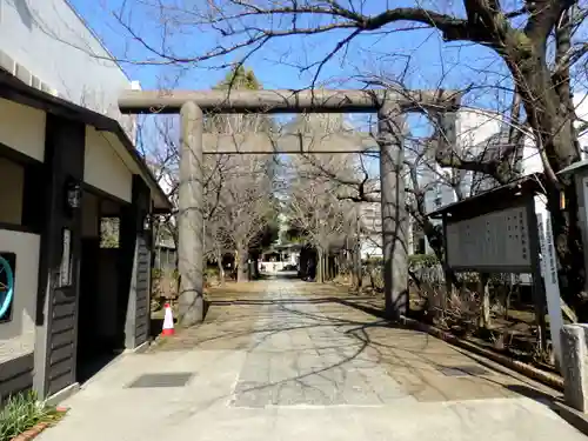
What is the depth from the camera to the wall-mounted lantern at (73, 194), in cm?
652.3
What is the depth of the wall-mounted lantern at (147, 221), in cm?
1082.8
